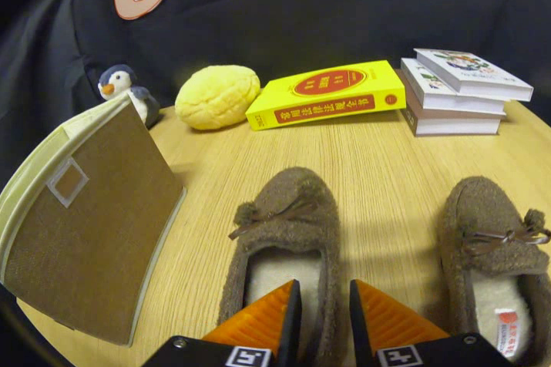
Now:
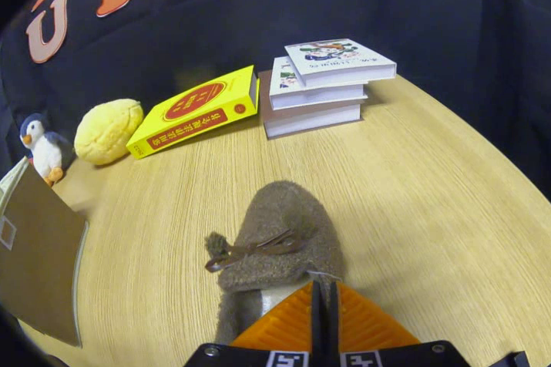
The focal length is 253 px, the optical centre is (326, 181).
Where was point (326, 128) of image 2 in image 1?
[469, 136]
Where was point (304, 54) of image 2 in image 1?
[443, 60]
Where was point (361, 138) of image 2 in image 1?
[501, 151]
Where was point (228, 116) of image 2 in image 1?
[376, 105]
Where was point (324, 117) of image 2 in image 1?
[468, 125]
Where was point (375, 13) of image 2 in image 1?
[491, 33]
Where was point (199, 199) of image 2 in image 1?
[351, 184]
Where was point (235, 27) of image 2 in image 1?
[364, 20]
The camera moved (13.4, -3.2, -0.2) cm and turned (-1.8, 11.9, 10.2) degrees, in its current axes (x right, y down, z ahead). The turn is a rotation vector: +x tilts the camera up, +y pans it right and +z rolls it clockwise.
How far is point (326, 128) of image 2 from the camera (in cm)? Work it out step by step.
Same point in image 1: (469, 136)
Lens distortion: too large to triangulate
Estimated depth ≈ 39.9 cm
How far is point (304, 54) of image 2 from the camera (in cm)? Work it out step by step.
Same point in image 1: (443, 60)
Lens distortion: too large to triangulate
Estimated depth ≈ 43.1 cm
